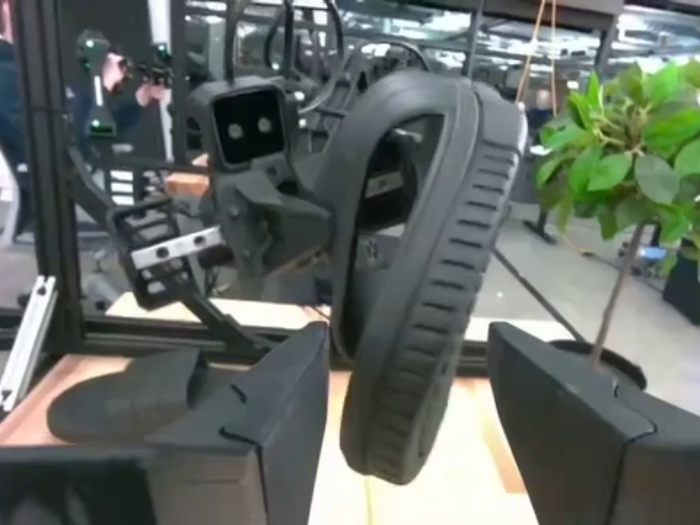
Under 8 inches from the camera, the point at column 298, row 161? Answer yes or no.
no
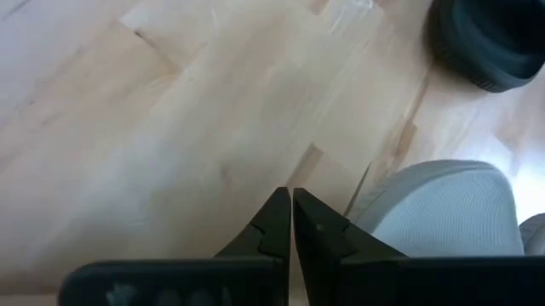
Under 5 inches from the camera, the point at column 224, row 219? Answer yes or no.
no
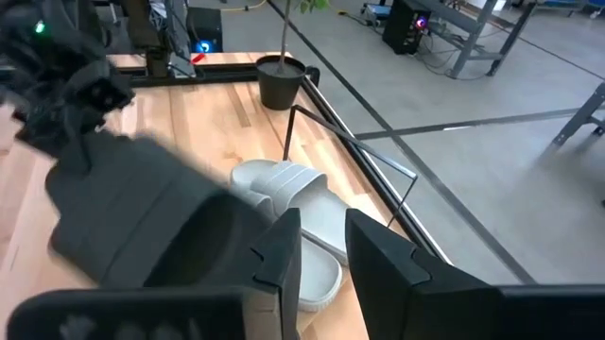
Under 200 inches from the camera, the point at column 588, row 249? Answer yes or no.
yes
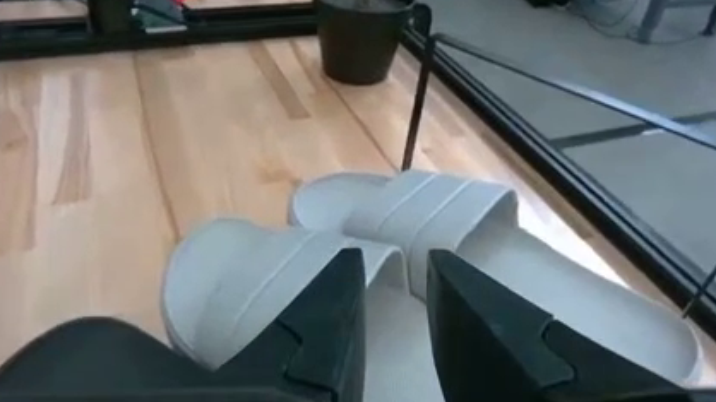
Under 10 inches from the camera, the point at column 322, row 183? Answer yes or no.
no
